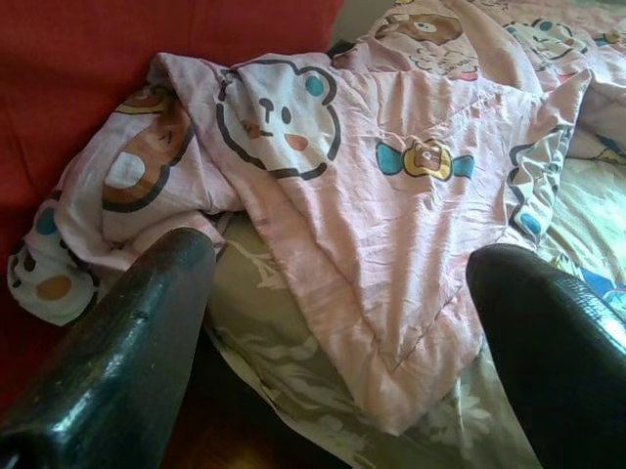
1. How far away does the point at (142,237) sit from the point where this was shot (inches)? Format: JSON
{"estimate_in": 15.7}
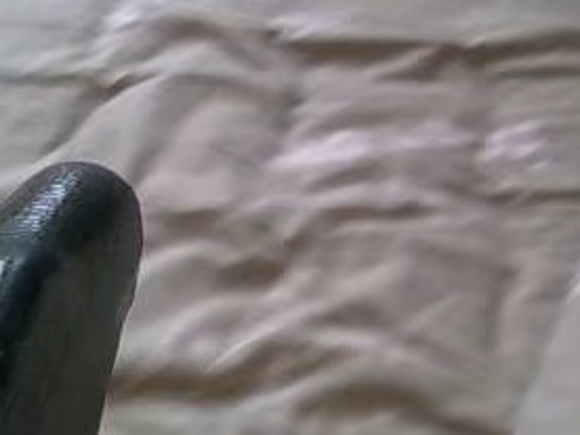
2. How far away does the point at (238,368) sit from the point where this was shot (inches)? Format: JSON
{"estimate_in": 18.0}
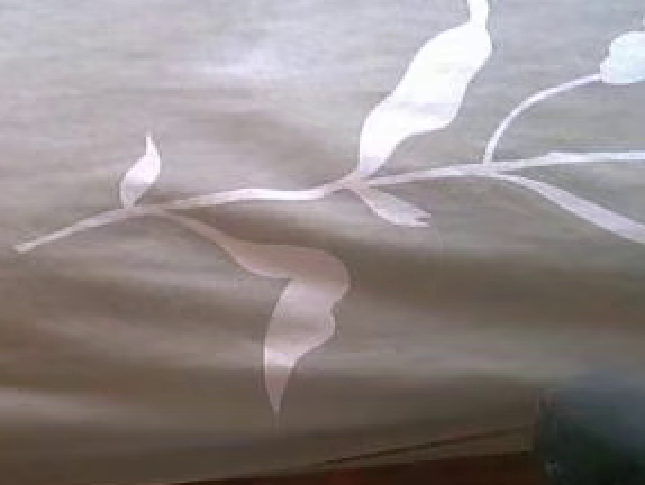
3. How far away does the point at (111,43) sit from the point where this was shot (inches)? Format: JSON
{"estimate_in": 10.1}
